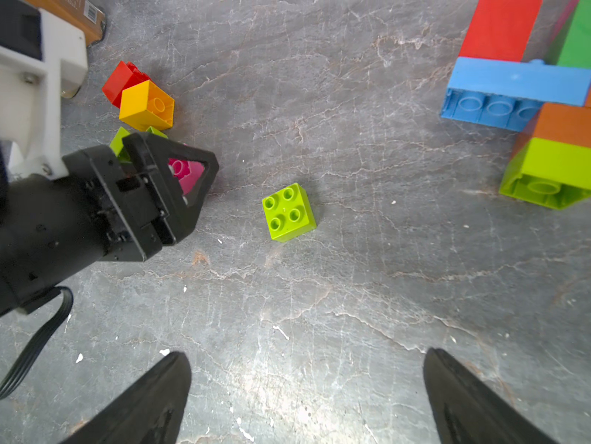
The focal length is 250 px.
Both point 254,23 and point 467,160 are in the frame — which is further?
point 254,23

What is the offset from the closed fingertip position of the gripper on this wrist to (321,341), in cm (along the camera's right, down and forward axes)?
(1.4, 3.0, 8.3)

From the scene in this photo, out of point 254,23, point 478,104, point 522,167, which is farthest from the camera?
point 254,23

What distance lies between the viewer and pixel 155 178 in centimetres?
15.8

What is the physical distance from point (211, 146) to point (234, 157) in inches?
1.26

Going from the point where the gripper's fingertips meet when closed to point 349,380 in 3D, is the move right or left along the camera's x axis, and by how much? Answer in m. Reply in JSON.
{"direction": "right", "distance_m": 0.032}

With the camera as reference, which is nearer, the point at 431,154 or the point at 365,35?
the point at 431,154

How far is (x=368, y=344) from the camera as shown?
0.166 m

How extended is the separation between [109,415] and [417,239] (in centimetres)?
16.8

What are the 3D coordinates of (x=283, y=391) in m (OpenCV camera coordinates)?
(-0.009, 0.115, 0.182)

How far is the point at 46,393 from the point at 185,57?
375 millimetres

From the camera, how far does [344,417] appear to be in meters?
0.164

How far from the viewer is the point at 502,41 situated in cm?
13.7

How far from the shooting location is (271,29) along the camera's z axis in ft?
0.810

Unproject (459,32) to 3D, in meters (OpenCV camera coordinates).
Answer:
(0.122, -0.130, 0.177)

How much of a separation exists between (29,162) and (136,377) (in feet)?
0.618

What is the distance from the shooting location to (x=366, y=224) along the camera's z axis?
0.590 feet

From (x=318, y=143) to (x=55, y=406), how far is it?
0.366m

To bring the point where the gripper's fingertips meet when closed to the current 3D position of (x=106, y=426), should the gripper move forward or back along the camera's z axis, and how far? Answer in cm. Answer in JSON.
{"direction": "back", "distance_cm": 3.1}

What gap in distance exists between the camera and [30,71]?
0.450 feet

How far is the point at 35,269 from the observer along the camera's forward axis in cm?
13.1

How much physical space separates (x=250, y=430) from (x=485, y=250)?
202mm

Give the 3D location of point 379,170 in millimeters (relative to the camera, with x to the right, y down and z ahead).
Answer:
(63, -36, 183)

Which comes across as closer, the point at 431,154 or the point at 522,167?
the point at 522,167

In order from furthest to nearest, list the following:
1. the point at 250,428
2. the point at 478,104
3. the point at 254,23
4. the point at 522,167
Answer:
the point at 254,23
the point at 250,428
the point at 478,104
the point at 522,167

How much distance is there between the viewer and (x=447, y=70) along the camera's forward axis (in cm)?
17.6

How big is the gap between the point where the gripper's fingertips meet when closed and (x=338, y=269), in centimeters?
9.3
